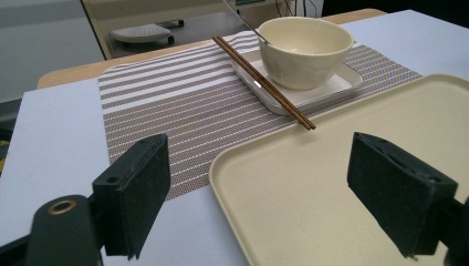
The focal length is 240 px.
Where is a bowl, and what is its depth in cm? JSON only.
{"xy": [303, 55], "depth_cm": 26.6}
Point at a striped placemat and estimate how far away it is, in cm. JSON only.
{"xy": [178, 94], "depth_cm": 32.8}
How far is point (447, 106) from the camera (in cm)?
30.4
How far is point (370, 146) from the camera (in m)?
0.08
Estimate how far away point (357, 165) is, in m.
0.09
